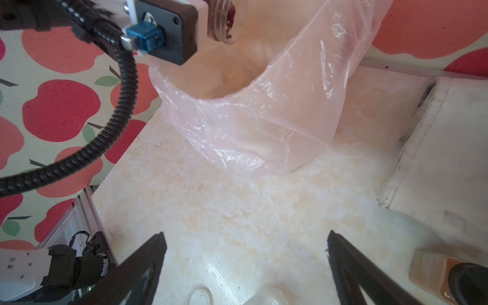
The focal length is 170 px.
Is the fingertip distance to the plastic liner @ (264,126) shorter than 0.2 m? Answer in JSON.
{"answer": true}
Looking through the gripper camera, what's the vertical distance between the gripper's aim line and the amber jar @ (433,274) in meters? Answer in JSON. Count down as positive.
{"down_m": 0.121}
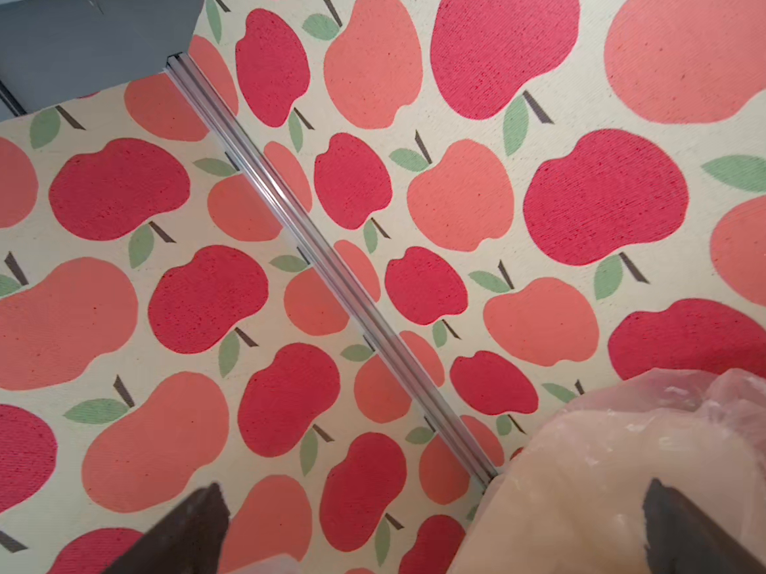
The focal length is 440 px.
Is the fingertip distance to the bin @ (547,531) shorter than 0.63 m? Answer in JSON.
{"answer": true}
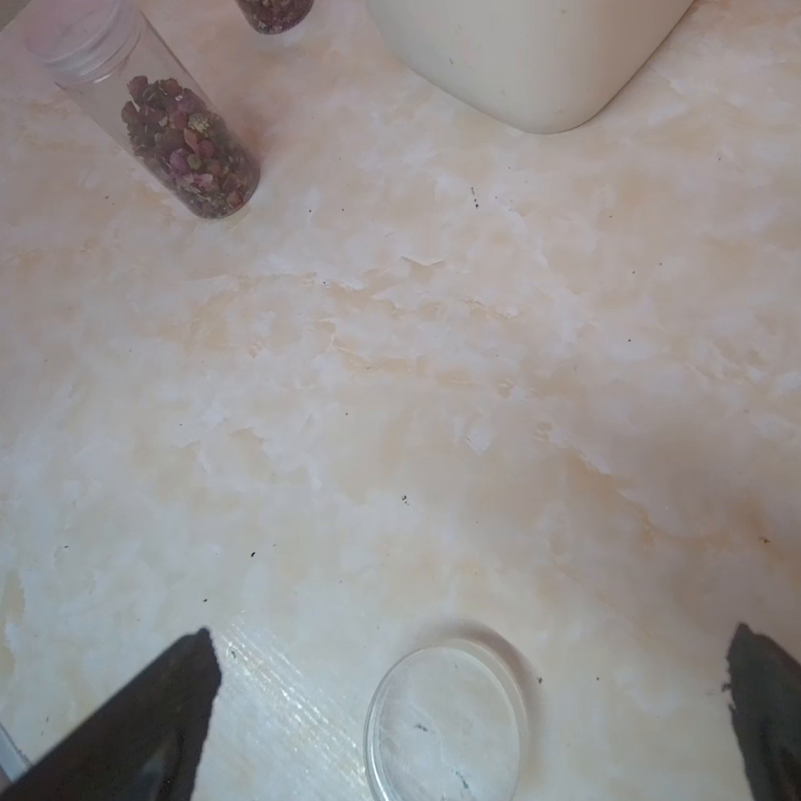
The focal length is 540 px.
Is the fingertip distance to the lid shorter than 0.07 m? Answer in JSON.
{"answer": false}
